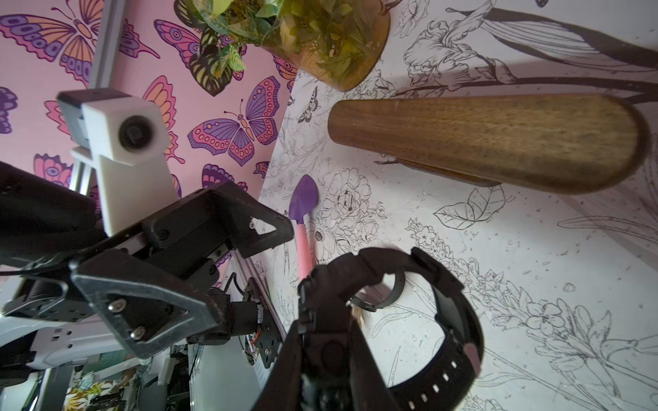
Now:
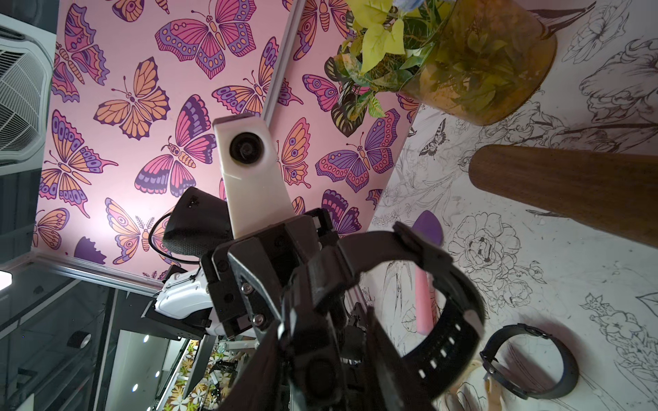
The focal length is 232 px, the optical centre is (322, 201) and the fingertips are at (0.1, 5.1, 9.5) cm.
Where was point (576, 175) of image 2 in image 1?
[392, 119]
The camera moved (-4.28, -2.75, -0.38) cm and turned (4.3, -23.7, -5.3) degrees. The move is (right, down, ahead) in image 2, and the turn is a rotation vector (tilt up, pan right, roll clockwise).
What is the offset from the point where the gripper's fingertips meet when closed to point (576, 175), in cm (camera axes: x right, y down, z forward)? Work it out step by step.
Match in image 1: (392, 119)
Lens distortion: small
Without the rotation = (392, 119) rotated by (-4.3, 23.7, 5.3) degrees = (525, 133)
Disparity in x = 525 - 576 = -51 px
Pixels from centre = 525 - 322 = 203 px
Depth = (focal length * move right - pixels from centre * move ahead) / disparity = (232 * (-4.28) - 203 * (-0.38)) / (-51) = (-992.96 - (-77.14)) / (-51) = -915.82 / (-51) = 18.0 cm
Right of the camera = (x - centre x) * depth / focal length = (576 - 322) * 18.0 / 232 = 19.7 cm
Down from the camera = (y - centre y) * depth / focal length = (175 - 201) * 18.0 / 232 = -2.0 cm
Offset = (right, down, depth) - fingertips = (19.7, -2.0, 18.0) - (0.1, 5.1, 9.5) = (19.6, -7.1, 8.5) cm
Would the fingertips close on that exact spot? no
